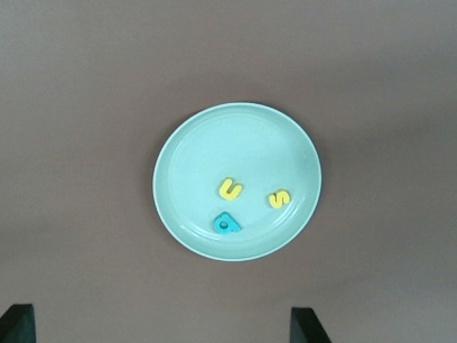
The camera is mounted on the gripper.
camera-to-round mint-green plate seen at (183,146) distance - 0.512 m.
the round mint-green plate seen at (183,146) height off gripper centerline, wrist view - Up 0.034 m.
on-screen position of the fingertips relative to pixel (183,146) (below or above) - Below.
